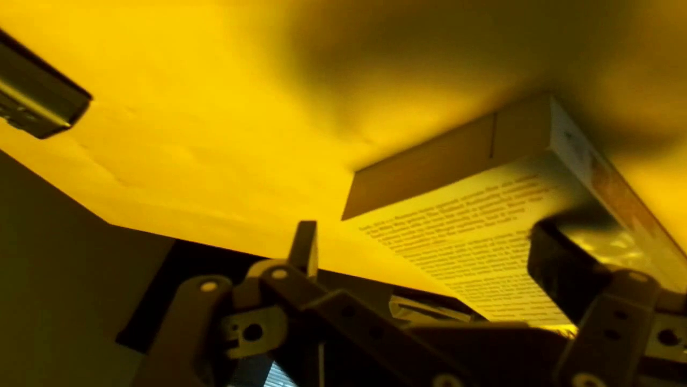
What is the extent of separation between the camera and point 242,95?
0.194 metres

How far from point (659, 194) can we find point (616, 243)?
0.116ft

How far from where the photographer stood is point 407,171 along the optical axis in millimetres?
180

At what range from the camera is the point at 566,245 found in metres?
0.136

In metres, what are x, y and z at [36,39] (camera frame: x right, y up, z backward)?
(-0.159, 0.080, -0.203)

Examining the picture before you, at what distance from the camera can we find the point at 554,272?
140 mm

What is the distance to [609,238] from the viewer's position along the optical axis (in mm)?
150

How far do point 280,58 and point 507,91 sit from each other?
0.295 feet

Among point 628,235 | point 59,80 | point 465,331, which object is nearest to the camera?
point 465,331

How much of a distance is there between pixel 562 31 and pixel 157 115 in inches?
8.43

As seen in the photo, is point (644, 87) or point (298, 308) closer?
point (298, 308)

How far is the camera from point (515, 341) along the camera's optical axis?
0.091 metres

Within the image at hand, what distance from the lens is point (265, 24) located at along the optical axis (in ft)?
0.492

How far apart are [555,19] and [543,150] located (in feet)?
0.126

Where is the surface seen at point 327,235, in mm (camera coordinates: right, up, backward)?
(-15, -34, -326)

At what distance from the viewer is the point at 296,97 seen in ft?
0.598

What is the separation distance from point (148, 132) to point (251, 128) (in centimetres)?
8.8

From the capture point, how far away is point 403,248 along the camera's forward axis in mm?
205

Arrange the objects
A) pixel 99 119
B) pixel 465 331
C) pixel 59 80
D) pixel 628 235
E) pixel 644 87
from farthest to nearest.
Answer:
pixel 99 119 > pixel 59 80 > pixel 628 235 > pixel 644 87 > pixel 465 331

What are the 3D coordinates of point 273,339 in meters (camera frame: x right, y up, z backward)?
(-0.021, -0.043, -0.117)

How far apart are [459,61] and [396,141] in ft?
0.186

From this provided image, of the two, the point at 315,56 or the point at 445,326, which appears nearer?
the point at 445,326
